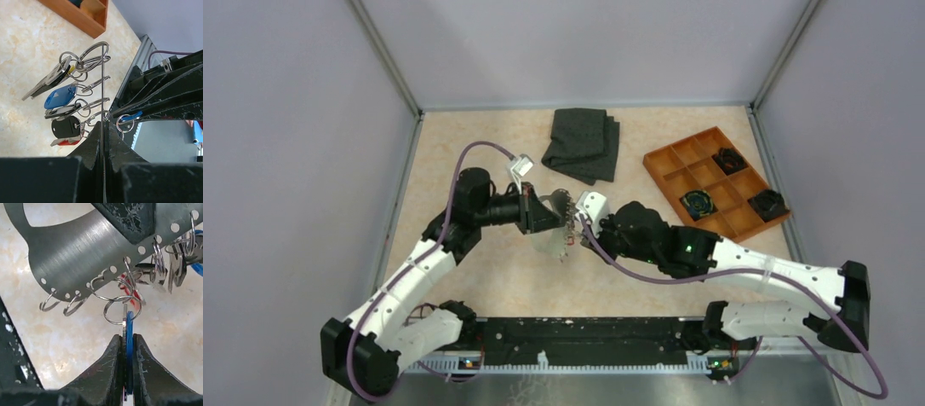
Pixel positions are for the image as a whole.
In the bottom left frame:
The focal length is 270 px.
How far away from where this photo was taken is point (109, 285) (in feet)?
1.189

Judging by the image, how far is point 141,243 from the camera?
0.412ft

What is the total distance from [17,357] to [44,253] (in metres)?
0.238

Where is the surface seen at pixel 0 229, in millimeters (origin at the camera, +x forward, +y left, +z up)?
(393, 140, 106)

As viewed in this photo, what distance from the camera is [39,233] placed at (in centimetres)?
15.2

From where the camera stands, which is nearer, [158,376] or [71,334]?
[158,376]

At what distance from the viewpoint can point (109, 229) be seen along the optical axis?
0.132 metres

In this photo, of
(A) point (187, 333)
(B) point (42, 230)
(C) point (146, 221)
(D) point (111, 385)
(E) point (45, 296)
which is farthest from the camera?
(E) point (45, 296)

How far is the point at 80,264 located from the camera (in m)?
0.146

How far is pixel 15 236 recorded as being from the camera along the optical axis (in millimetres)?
389

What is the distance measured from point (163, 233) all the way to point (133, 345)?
53mm

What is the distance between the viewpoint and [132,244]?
0.424 ft

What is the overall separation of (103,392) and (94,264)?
83 mm

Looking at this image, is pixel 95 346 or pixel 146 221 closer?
pixel 146 221

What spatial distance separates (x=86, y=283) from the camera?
15.2cm

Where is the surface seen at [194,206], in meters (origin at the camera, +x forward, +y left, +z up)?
(0.110, -0.040, 0.043)
